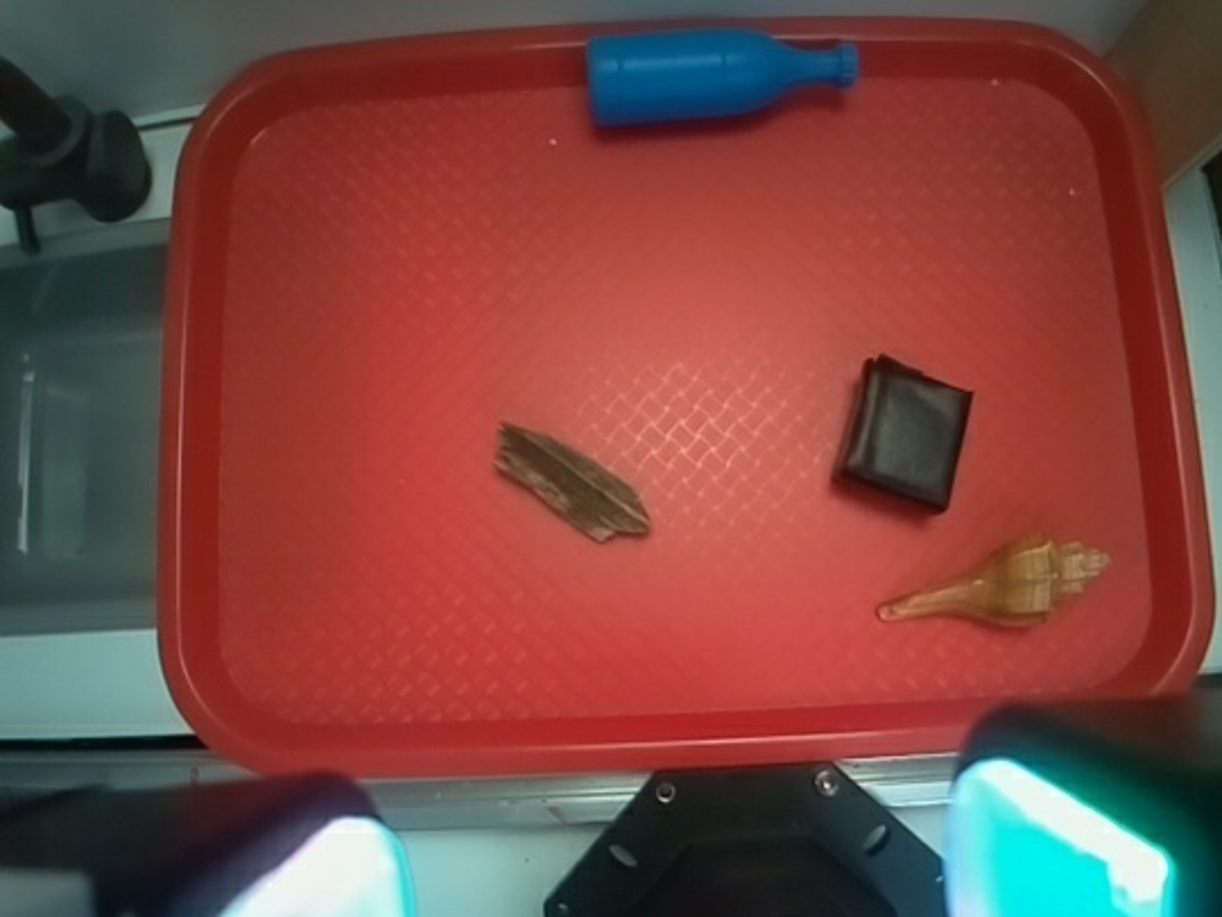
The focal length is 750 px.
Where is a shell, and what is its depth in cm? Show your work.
Location: (1008, 583)
Edges: (983, 564), (1012, 625)
Size in the image = √((1012 - 983)² + (625 - 564)²) = 68 px
Real size ≈ 2.5 cm
Depth = focal length × real size / size in the image = 750 × 2.5 / 68 = 27.6 cm
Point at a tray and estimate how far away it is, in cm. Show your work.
Location: (365, 293)
Edges: (163, 414), (1187, 378)
Size in the image = √((1187 - 163)² + (414 - 378)²) = 1025 px
Real size ≈ 40.8 cm
Depth = focal length × real size / size in the image = 750 × 40.8 / 1025 = 29.9 cm
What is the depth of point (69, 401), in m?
0.297
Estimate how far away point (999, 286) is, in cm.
30.7
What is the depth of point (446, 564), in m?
0.292
